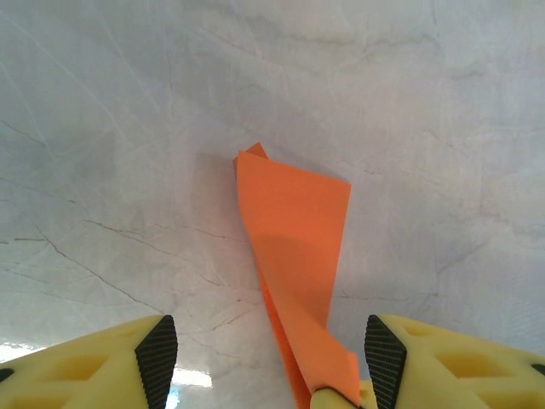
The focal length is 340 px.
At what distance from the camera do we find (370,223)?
216 mm

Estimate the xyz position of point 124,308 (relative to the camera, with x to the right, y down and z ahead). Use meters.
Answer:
(-0.063, 0.046, 0.147)

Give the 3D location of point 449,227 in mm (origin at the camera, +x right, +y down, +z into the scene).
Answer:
(141, 17, 259)

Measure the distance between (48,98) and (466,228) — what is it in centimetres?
29.1

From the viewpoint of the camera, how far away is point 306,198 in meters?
0.19

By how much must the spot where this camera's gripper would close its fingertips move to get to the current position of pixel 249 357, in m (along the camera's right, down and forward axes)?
(-0.011, 0.048, 0.090)

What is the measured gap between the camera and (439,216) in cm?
25.1

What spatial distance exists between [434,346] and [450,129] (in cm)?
21.9

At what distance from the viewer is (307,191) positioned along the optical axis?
18.6cm

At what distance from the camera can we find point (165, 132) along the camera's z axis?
0.15 m

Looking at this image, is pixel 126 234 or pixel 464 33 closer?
pixel 126 234

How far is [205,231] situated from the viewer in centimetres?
16.2

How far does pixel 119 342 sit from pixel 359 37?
195 millimetres

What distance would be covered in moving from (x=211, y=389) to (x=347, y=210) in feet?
0.41

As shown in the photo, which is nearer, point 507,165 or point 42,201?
point 42,201

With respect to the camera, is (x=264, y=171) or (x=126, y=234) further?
(x=264, y=171)

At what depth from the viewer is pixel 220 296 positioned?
17.0 cm

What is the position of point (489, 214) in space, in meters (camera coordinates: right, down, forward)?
(0.191, 0.007, 0.285)

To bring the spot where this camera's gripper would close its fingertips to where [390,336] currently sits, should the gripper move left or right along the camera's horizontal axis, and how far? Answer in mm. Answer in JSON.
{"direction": "right", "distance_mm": 28}

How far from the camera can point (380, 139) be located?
211 millimetres

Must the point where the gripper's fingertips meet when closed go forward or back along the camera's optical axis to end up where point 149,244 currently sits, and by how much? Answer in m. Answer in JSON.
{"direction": "forward", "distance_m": 0.056}

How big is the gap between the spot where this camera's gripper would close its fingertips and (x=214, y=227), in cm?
7.9

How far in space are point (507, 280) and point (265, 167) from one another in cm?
28.5

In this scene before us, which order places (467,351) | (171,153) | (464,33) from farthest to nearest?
(464,33), (171,153), (467,351)

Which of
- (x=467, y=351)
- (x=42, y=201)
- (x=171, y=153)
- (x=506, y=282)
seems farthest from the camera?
(x=506, y=282)

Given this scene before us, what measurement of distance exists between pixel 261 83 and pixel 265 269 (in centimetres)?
9.5

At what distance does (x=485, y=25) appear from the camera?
250 millimetres
